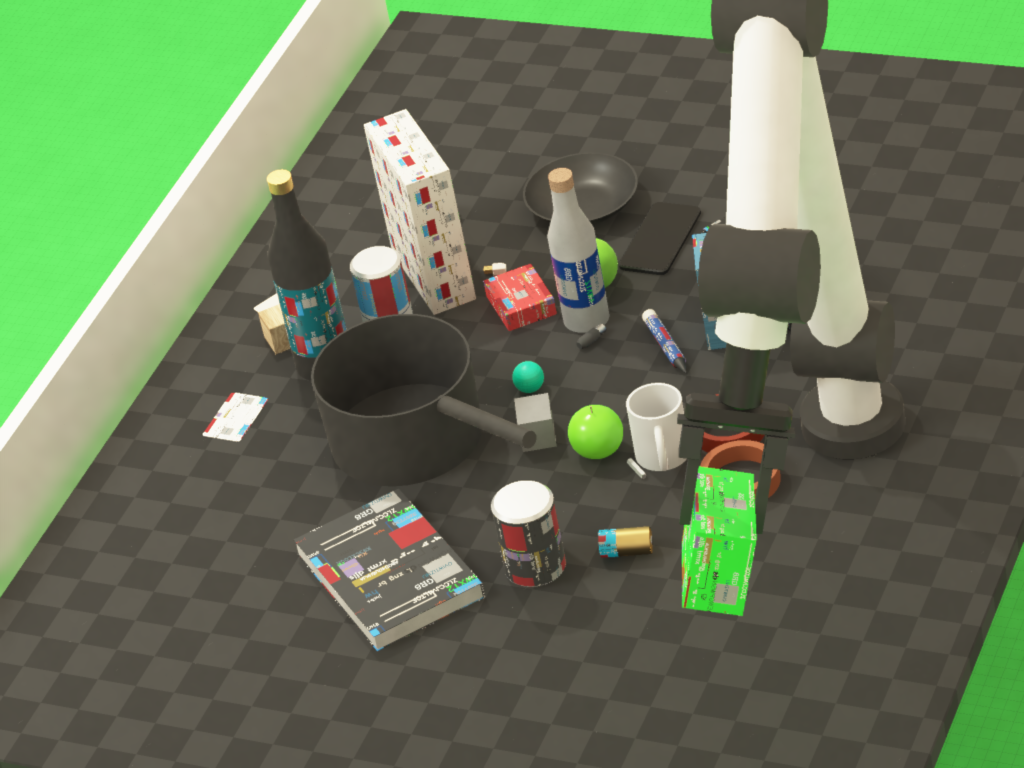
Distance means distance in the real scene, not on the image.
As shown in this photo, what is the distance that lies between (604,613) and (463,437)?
1.156 feet

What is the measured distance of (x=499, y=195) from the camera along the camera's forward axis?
15.731ft

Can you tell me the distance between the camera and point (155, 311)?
465.8 centimetres

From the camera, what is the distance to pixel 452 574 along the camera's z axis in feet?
13.730

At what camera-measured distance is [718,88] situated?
16.100ft

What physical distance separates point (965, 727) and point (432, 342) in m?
0.972

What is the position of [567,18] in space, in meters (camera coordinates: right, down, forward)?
(0.100, -0.656, 6.332)

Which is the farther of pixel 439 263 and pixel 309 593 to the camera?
pixel 439 263

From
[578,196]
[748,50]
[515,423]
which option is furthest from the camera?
[578,196]

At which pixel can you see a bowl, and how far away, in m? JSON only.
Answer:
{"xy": [593, 185], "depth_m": 4.771}

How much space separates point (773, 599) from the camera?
13.456 ft

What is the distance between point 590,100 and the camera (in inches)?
194.23

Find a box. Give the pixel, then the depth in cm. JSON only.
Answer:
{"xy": [719, 542], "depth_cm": 369.2}

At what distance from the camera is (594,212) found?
4725mm

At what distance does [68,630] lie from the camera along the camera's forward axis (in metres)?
4.253

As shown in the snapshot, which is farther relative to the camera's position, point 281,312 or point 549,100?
point 549,100

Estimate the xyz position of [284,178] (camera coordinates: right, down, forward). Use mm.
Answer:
(-283, -255, 4381)

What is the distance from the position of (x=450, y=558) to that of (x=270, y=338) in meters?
0.528

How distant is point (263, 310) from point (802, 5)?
1.116 meters
